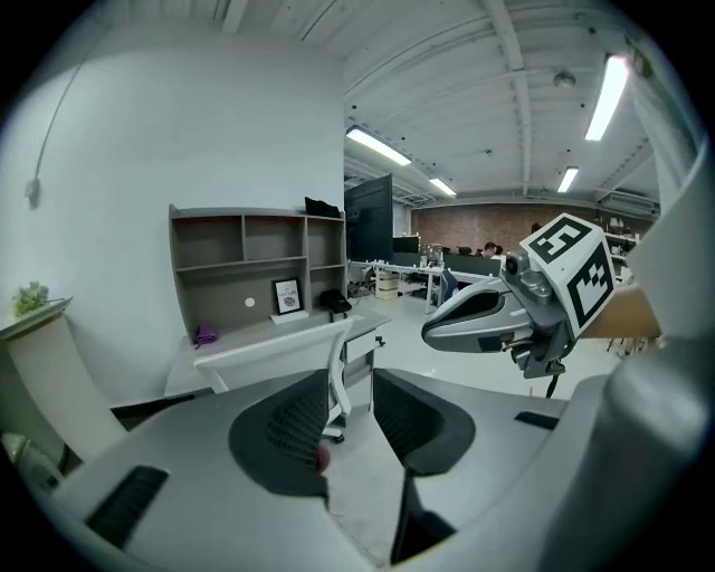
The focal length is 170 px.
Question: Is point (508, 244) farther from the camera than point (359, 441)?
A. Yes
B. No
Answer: A

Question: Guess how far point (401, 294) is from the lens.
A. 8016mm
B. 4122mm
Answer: B

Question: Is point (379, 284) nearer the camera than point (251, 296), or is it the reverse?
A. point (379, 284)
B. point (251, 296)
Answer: B

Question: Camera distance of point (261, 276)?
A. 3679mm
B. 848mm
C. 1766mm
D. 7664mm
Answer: B

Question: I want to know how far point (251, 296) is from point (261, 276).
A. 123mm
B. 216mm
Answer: A

